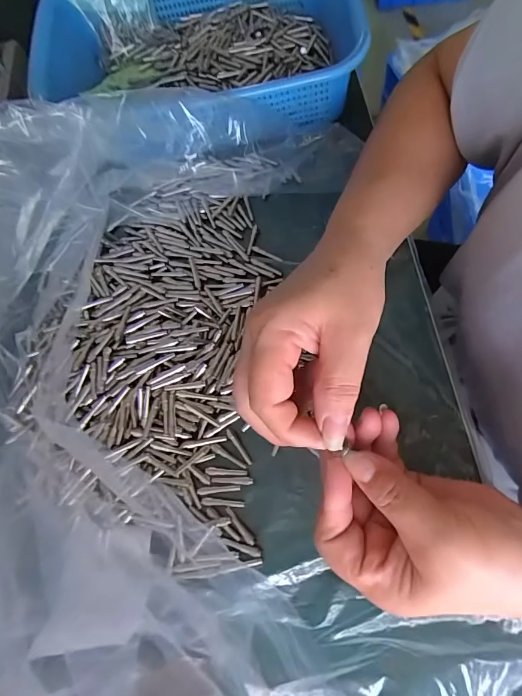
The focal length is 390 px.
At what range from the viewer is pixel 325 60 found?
15.06 inches

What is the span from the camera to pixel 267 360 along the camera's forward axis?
198 millimetres

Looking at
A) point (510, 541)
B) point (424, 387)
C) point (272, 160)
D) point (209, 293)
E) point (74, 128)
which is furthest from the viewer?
point (272, 160)

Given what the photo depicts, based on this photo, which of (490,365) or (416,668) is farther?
(490,365)

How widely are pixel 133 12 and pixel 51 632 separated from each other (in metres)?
0.529

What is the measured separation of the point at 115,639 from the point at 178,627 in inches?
1.36

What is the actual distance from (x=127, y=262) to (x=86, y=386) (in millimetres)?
111

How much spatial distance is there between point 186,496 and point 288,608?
0.313 feet

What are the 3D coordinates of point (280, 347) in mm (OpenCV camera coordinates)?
(11, -1, 197)

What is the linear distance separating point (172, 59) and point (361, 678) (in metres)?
0.526

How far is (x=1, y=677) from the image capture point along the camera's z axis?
241mm

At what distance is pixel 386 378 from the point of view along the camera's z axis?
0.281 m

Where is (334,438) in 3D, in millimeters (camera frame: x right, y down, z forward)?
(40, 47, 207)

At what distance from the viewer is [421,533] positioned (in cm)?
18.6

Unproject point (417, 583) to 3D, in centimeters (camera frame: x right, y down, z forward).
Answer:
(7.6, 11.3, 18.7)

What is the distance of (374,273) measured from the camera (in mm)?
207

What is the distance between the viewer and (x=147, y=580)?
26.9 cm

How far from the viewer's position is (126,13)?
39.6 centimetres

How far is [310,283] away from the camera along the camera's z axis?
0.202 meters

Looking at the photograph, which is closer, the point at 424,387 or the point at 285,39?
the point at 424,387

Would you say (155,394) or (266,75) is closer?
(155,394)

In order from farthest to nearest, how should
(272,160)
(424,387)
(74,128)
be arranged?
(272,160)
(424,387)
(74,128)
